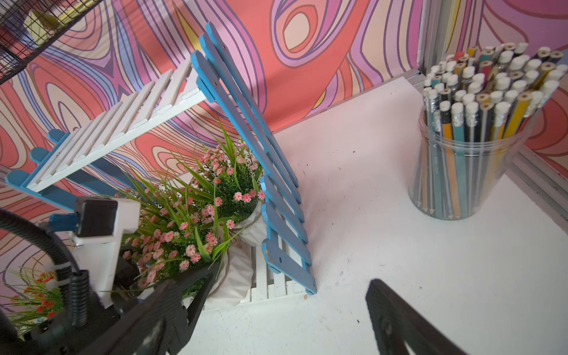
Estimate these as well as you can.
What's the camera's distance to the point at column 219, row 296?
12.0 inches
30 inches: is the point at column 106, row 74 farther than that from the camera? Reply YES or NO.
NO
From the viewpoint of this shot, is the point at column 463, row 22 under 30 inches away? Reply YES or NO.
YES
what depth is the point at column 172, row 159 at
25.7 inches
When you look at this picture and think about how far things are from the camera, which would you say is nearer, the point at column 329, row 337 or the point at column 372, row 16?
the point at column 329, row 337
